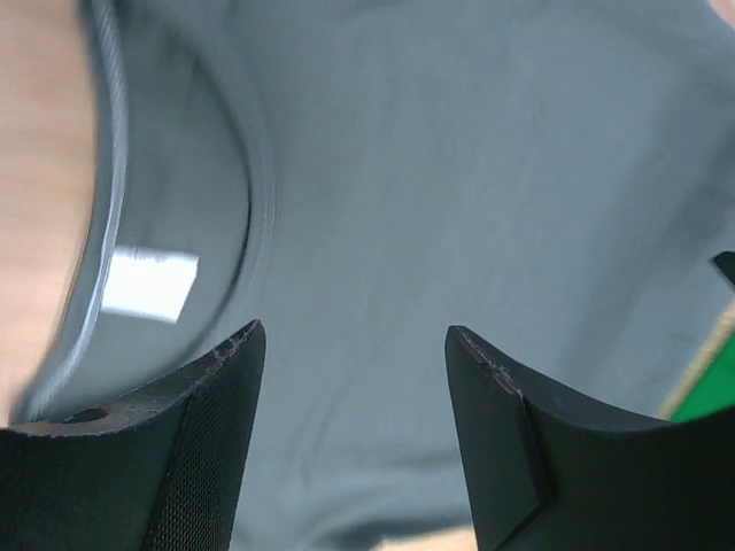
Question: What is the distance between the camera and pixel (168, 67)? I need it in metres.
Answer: 0.153 m

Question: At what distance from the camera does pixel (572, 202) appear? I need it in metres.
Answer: 0.283 m

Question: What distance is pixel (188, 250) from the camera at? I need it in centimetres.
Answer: 18.2 cm

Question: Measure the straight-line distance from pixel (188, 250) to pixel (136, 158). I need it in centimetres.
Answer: 4.0 cm

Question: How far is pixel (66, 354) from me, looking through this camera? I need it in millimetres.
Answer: 178 mm

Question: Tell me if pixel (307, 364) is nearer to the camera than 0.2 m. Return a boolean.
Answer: false

